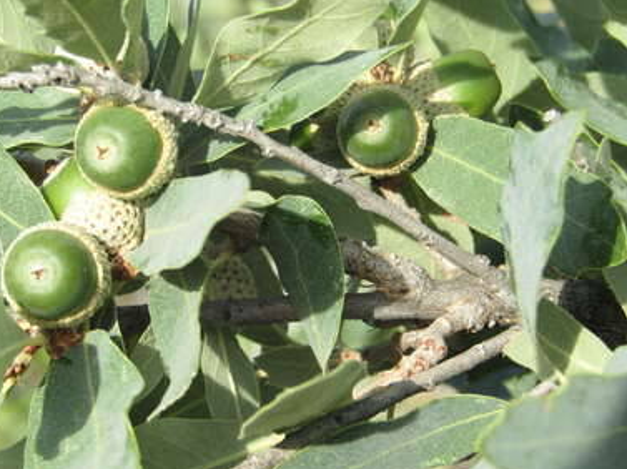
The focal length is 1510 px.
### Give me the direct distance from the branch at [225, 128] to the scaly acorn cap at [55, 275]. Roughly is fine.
~1 inch.

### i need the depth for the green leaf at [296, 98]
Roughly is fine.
~8 inches.

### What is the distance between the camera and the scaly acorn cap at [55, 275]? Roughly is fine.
~7 inches.

